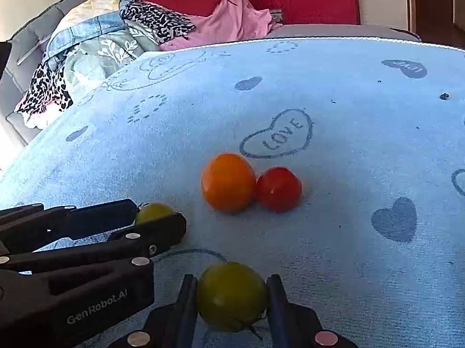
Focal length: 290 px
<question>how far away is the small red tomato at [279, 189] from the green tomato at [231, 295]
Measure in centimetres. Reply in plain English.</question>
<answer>Straight-line distance, the green tomato at [231, 295] to the small red tomato at [279, 189]: 8.7 cm.</answer>
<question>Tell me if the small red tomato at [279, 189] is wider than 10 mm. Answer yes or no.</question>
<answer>yes</answer>
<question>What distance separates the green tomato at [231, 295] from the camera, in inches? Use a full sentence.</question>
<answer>The estimated depth of the green tomato at [231, 295] from the camera is 4.2 in.</answer>
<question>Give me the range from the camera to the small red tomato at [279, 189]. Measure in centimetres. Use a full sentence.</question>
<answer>The estimated depth of the small red tomato at [279, 189] from the camera is 17.5 cm.</answer>
